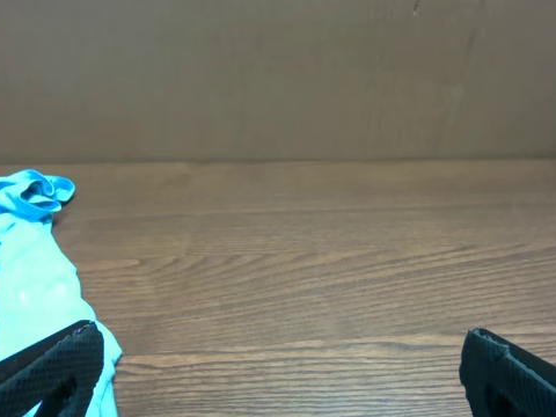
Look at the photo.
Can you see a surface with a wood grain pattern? Yes, the surface in front of me has a wood grain pattern.
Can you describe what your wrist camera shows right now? I see a brown wood-grain surface with a plain brownish upright panel behind it. A bright blue piece of fabric lies at the left edge, and the dark tips of my gripper show in the two lower corners. The rest of the surface is clear.
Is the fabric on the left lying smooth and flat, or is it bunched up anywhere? It is bunched up at its far end.
farther from camera: the point at (459, 236) or the point at (264, 389)? the point at (459, 236)
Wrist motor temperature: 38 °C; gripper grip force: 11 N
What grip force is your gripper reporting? 11 N
depth from camera for the brown cardboard wall at (284, 71) 54.9 centimetres
